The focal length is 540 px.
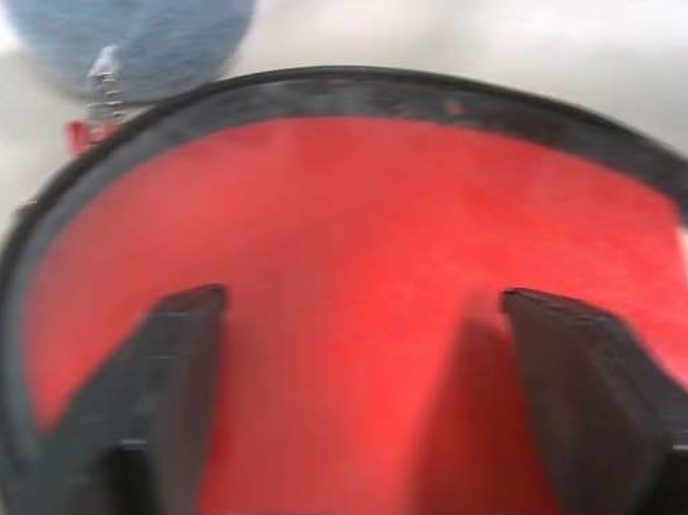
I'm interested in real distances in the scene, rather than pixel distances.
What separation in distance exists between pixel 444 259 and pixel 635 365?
0.060 m

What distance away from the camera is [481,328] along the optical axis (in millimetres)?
117

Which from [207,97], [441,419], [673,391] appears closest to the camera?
[673,391]

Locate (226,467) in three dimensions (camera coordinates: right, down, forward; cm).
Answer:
(-1.9, 3.5, 8.8)

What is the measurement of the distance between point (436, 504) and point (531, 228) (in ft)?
0.249

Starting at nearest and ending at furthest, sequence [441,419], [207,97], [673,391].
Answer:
[673,391], [441,419], [207,97]

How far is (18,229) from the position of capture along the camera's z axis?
0.368 feet

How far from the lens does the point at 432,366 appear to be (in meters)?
0.111

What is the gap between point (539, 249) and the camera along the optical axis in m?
0.135

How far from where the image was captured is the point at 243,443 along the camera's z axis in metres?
0.092

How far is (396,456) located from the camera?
0.319 ft

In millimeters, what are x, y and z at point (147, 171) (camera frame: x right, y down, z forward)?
(-49, -21, 133)

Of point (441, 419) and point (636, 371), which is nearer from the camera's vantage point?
point (636, 371)

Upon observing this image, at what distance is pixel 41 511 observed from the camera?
61mm

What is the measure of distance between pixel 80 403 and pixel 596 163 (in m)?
0.141

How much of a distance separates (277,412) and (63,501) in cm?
4.3

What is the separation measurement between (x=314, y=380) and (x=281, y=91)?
0.289ft

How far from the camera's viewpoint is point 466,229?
0.136 metres

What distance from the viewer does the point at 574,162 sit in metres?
0.150

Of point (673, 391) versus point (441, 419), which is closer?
point (673, 391)

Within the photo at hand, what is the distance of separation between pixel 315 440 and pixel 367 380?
0.64 inches

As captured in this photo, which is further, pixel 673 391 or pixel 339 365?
pixel 339 365

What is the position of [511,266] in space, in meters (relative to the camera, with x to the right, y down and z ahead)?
(0.040, 0.002, 0.131)
